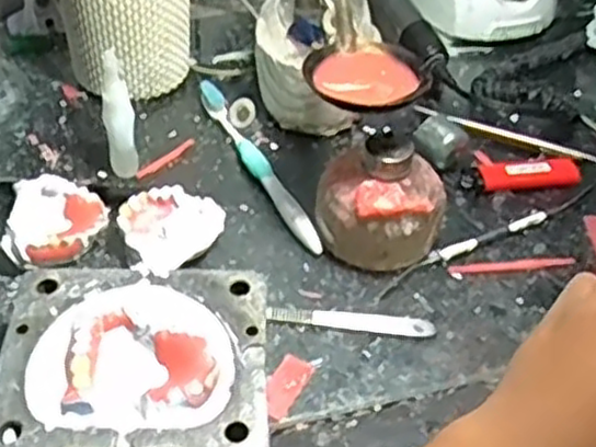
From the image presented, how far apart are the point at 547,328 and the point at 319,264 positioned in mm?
143

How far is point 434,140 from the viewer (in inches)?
22.11

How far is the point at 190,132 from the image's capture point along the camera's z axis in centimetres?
59.2

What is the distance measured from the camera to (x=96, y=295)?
42.0cm

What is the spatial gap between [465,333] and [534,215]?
10.5 cm

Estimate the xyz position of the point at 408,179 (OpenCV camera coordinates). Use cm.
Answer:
(6.4, -2.6, 48.1)

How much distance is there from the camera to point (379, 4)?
2.166 ft

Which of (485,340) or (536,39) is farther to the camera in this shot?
(536,39)

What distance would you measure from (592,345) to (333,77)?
0.201m

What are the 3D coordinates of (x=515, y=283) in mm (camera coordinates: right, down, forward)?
(129, 35, 496)

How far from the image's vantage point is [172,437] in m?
0.362

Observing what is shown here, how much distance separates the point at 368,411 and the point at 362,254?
10.0 centimetres

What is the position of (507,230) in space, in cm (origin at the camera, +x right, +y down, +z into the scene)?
(13.1, 0.4, 52.4)

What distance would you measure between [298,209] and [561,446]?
216 millimetres

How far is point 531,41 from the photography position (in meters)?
0.710

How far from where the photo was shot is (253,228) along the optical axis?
1.718ft

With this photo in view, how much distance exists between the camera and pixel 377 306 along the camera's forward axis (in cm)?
47.9

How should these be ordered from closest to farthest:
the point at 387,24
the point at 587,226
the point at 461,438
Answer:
the point at 461,438 < the point at 587,226 < the point at 387,24

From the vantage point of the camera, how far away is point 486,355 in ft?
1.503

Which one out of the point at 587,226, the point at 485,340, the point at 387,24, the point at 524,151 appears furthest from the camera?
the point at 387,24

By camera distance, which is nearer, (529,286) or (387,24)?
(529,286)

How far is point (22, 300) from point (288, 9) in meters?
0.281

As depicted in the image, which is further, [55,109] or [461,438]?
[55,109]
